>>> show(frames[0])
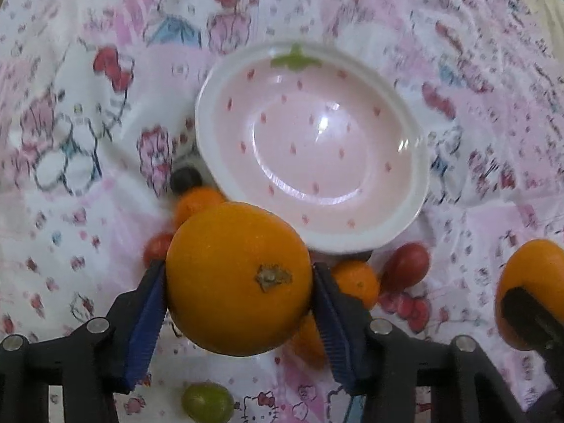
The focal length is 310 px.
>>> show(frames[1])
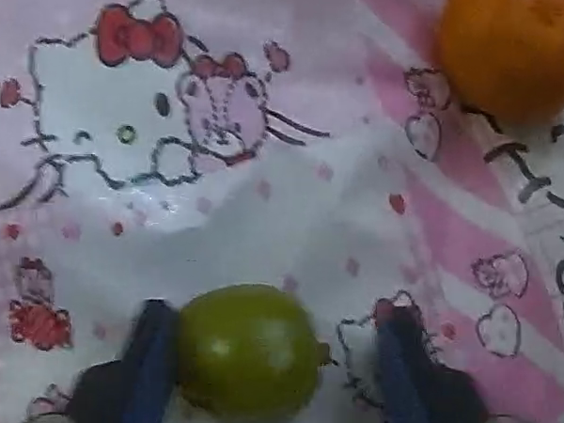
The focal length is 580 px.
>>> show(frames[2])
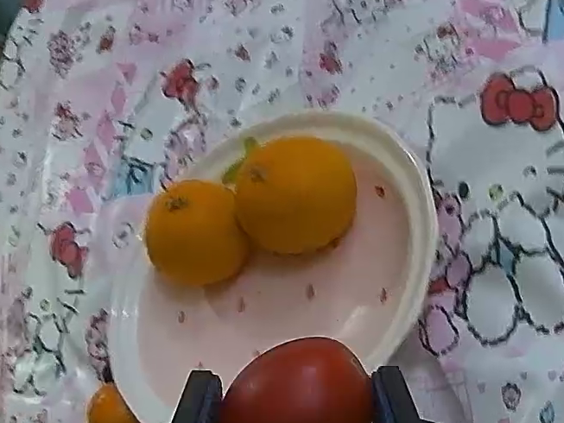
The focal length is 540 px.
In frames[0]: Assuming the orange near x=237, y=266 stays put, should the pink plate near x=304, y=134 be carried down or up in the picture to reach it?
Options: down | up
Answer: down
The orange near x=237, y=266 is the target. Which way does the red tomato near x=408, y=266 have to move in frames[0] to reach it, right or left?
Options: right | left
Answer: left
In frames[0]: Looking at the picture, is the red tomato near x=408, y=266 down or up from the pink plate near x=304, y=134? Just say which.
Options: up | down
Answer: down
